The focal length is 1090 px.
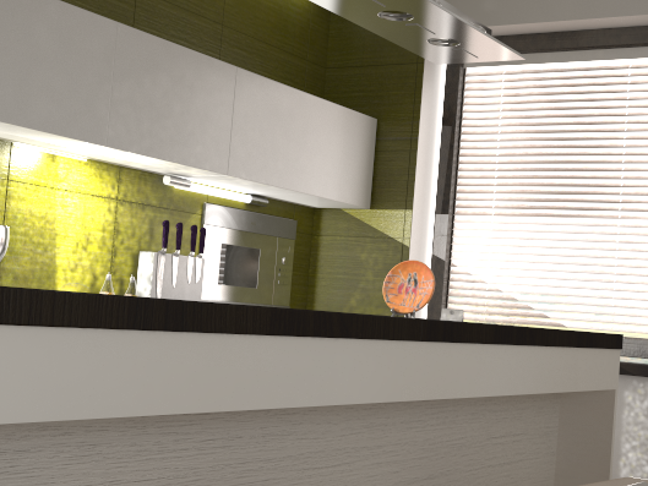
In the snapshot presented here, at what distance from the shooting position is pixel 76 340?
1.70 m

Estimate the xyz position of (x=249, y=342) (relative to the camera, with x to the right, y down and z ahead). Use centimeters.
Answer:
(-14, 19, 205)

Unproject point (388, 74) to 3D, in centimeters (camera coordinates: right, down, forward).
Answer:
(31, -81, 519)

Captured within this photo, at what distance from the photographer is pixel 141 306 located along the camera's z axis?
5.91ft

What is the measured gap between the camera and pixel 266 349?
209 centimetres

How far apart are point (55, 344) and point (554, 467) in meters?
2.59

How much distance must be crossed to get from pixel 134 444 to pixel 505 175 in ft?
10.6

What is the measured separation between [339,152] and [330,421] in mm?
2437

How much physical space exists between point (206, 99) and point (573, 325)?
189cm

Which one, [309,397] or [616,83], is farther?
[616,83]

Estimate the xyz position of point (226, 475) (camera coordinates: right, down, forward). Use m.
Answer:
(-0.21, 0.50, 2.33)

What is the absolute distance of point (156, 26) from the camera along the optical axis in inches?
174

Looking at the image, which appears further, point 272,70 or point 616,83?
point 272,70

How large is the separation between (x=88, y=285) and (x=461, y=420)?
1.64 metres

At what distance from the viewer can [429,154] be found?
203 inches

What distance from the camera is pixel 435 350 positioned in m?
2.65

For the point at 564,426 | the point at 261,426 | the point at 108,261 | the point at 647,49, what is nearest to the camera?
the point at 261,426

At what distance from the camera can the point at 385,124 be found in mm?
5176

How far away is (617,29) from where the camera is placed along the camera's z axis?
4729mm

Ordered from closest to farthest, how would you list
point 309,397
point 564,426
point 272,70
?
point 309,397, point 564,426, point 272,70

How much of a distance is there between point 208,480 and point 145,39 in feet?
6.75

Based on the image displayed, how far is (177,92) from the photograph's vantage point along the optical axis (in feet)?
13.3
